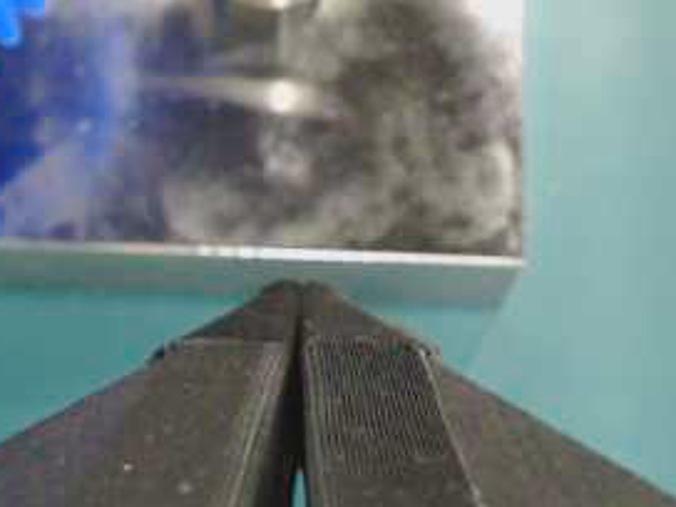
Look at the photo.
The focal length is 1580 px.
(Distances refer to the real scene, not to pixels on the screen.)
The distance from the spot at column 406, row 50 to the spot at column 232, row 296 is 5cm.
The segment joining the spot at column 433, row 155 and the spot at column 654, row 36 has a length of 6cm.
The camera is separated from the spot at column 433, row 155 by 27cm.
